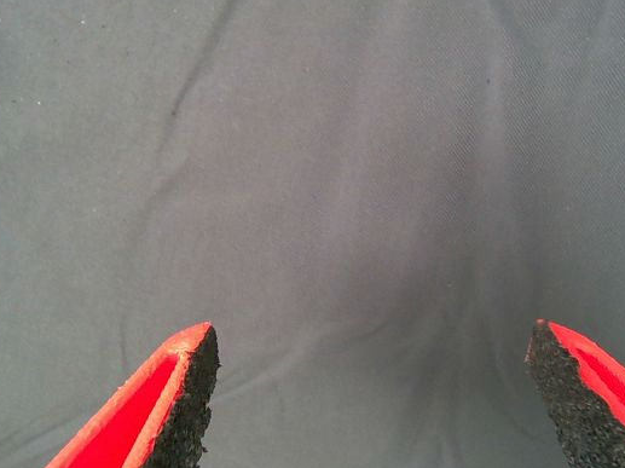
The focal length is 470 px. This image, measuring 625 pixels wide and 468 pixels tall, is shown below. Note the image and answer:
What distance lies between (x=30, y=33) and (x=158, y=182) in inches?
3.18

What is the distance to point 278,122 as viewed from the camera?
20.0 centimetres

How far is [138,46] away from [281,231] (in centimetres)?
9.8

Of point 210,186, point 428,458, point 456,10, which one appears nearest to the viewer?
point 456,10

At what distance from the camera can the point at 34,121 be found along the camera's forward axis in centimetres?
20.7

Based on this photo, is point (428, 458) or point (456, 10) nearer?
point (456, 10)

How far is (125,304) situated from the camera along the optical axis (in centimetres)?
22.4

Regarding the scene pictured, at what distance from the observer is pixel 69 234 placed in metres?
0.218

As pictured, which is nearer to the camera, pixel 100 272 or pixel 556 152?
pixel 556 152

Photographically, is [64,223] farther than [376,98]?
Yes

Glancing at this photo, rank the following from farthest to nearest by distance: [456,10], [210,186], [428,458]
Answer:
[428,458], [210,186], [456,10]

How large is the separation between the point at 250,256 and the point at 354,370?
7.4 centimetres

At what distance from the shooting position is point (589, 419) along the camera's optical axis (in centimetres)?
7.5

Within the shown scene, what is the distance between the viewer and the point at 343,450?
0.765 feet

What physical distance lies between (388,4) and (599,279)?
0.152 m

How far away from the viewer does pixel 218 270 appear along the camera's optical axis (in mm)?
217

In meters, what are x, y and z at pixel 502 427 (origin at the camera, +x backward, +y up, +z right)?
(-0.223, -0.095, 0.093)

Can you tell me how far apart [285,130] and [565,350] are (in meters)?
0.146

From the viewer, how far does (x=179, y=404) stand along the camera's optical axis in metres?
0.076

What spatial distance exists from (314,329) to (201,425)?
0.449ft

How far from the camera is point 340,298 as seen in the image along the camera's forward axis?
21.6 centimetres

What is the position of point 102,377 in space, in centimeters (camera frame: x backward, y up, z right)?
(-23.3, -7.1, -10.3)

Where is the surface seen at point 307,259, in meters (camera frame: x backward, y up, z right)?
(-0.213, -0.012, -0.002)
